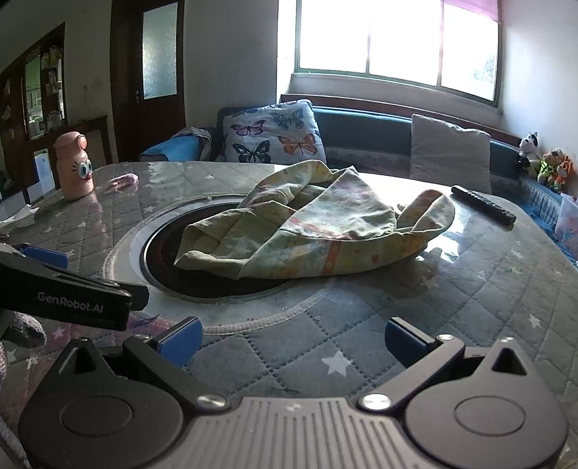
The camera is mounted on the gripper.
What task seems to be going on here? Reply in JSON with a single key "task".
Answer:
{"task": "handling or folding a cloth on a table"}
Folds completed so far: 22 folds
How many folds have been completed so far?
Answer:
22 folds have been completed so far.
The black slim remote control at <483, 204> is it farther from camera than the spot at pixel <224, 330>? Answer in JSON.
Answer:
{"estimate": true}
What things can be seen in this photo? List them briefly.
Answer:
Cloth, quilted table cover, pink bottle, remote, cushions, sofa, soft toys, window, gripper
Let me know the depth of the grey quilted star-patterned table cover at <464, 292>. Give it in inches. Answer in JSON.
Answer:
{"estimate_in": 10.5}
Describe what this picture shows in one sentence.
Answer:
A loosely bunched, pale multicoloured cloth lies on a table with a grey star-patterned cover, with a black and blue gripper in front and a cushioned sofa under a bright window behind.
What's the camera's distance to the pink cartoon-faced plastic bottle at <74, 166>? Give it in inches. Answer in JSON.
Answer:
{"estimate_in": 18.5}
